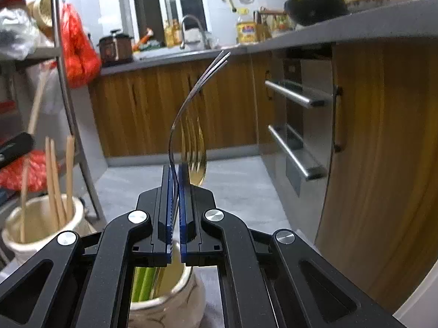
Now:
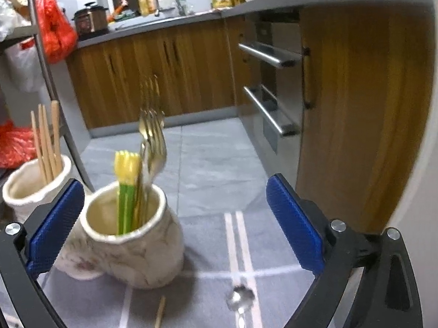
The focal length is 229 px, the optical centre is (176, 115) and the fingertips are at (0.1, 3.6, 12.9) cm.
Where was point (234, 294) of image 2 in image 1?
out of view
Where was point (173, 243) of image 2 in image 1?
[195, 306]
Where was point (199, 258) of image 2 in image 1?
[218, 317]
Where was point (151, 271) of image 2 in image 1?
out of view
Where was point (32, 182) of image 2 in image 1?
[39, 221]
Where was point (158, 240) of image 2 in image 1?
[180, 306]
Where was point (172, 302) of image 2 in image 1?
out of view
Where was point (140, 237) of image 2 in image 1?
[160, 305]
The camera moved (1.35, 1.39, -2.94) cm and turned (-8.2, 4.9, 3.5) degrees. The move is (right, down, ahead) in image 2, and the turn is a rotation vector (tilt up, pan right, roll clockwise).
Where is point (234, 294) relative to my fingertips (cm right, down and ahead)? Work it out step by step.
In image 1: out of view, so can't triangulate
Estimated depth ≈ 16.5 cm
Right of the camera ≈ 5.5 cm
Down from the camera ≈ 17.3 cm
From the fingertips = (right, down, depth) - fingertips = (5.5, 17.3, 16.5) - (0.1, 3.6, 12.9) = (5.4, 13.7, 3.6) cm
Would the fingertips close on that exact spot? no
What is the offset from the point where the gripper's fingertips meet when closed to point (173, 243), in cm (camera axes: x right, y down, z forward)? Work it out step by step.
In image 1: (195, 306)
Lens distortion: too large to triangulate
Estimated depth ≈ 17.9 cm
Right of the camera ≈ -0.2 cm
Down from the camera ≈ 11.3 cm
From the fingertips = (right, down, depth) - fingertips = (-0.2, 11.3, 17.9) - (0.1, 3.6, 12.9) = (-0.3, 7.7, 5.0) cm
Would the fingertips close on that exact spot? no
